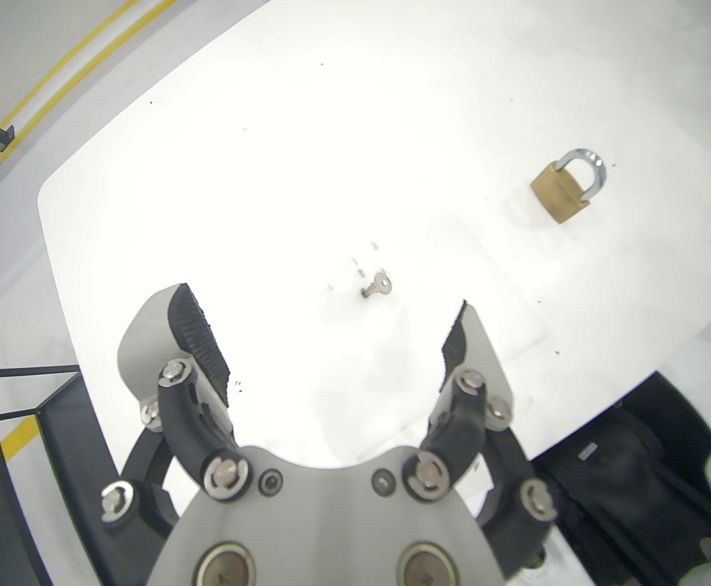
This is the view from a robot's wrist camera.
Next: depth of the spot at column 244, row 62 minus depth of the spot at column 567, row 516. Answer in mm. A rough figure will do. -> -153 mm.
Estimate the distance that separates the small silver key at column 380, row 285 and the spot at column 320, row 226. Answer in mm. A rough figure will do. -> 85 mm.
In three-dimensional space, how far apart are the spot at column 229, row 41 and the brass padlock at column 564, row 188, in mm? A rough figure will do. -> 428 mm.
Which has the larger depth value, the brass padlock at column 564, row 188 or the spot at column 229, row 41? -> The spot at column 229, row 41.
